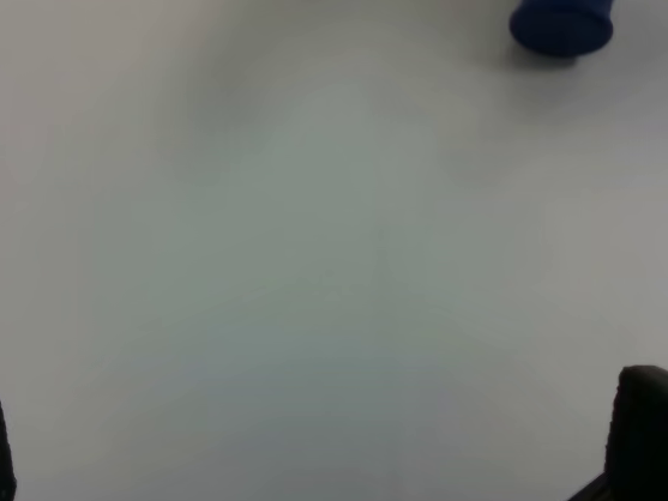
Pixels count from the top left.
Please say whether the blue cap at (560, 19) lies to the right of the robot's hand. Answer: yes
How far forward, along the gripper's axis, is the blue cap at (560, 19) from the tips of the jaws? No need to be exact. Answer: 0.27 metres
